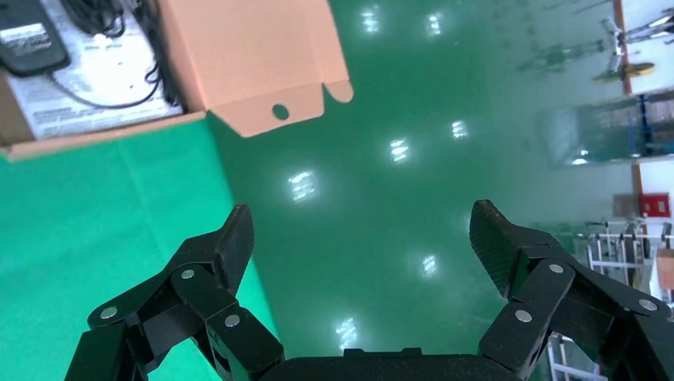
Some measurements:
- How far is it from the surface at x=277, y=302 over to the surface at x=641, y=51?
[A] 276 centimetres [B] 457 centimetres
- B
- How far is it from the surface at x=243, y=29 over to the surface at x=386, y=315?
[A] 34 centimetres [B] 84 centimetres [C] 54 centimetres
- C
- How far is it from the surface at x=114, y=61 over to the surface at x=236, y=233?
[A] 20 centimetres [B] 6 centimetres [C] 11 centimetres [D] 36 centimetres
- D
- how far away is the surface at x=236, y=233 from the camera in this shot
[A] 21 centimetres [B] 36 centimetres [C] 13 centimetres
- C
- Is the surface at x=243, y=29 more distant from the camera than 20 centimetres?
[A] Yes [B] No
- A
